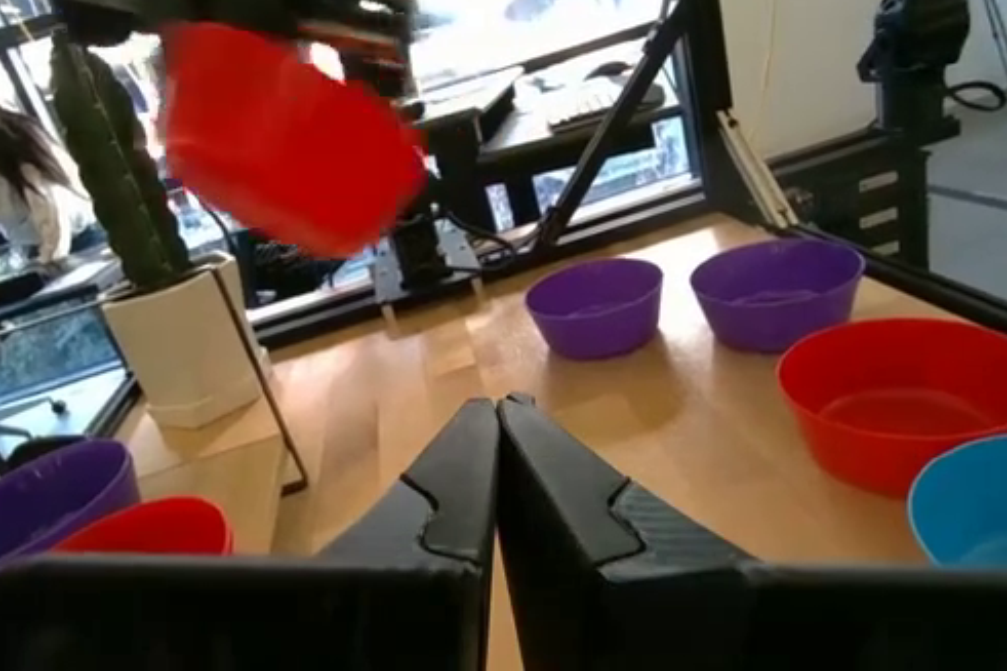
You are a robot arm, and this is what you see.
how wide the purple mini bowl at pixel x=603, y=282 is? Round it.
~11 cm.
